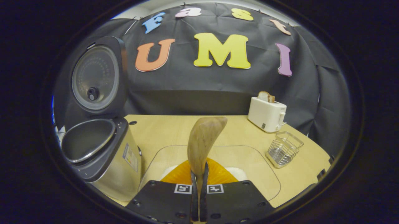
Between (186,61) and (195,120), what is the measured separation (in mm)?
438

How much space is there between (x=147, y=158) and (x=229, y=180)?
294mm

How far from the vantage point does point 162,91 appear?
25.83 inches

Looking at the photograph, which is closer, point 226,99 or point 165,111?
point 226,99

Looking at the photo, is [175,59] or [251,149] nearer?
[251,149]

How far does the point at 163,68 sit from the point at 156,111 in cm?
36.5

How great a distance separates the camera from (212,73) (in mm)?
565

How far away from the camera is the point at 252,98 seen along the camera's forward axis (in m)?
0.55

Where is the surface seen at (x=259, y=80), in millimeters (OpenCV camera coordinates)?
(399, -296, 522)

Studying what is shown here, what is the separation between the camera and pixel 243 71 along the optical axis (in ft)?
1.71

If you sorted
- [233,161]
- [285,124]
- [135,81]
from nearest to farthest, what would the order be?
[233,161] → [285,124] → [135,81]

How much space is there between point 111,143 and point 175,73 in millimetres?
607

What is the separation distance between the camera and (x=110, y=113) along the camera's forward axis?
204 millimetres

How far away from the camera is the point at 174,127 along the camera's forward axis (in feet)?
1.65

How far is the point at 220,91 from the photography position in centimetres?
60.4

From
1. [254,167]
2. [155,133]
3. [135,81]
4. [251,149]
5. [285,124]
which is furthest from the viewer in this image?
[135,81]

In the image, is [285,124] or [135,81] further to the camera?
[135,81]

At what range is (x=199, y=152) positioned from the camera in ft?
0.32

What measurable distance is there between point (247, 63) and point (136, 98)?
2.804 feet

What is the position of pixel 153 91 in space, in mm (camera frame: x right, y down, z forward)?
(-318, -243, 668)

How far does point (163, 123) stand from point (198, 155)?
0.51 m

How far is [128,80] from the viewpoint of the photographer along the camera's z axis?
647mm

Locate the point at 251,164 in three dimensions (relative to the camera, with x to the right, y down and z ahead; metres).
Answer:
(0.164, 0.147, 0.252)
